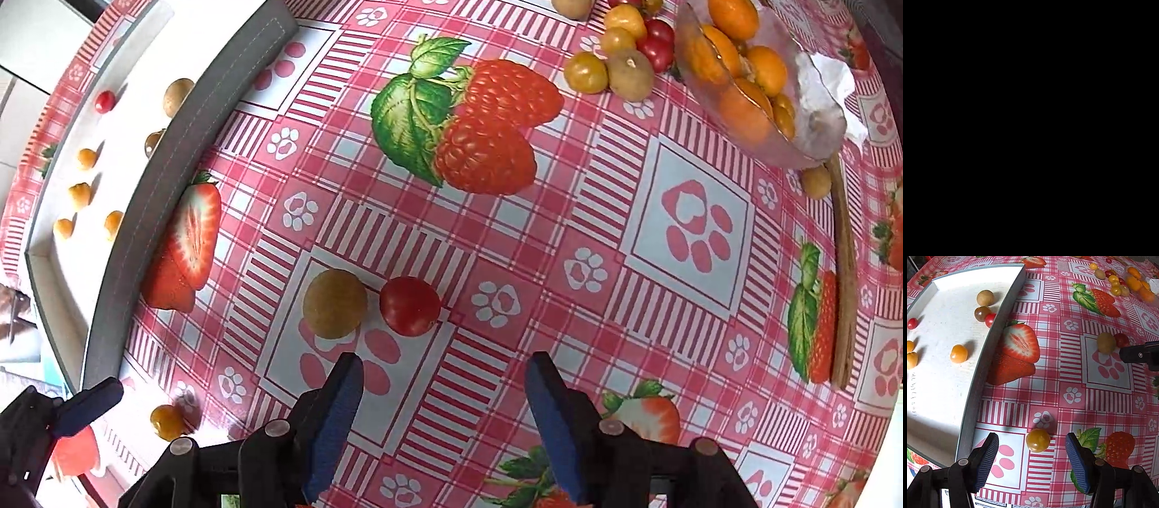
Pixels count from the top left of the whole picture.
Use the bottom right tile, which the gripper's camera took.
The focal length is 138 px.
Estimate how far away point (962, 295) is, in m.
0.167
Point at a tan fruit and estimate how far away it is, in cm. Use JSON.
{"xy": [1105, 343], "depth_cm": 13.1}
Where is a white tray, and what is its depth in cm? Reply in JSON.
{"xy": [977, 389], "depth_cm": 12.1}
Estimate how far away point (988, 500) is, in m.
0.118
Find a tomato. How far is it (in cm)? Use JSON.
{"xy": [1121, 340], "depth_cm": 13.5}
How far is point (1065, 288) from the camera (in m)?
0.169
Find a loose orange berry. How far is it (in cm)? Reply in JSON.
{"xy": [1037, 440], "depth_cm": 11.8}
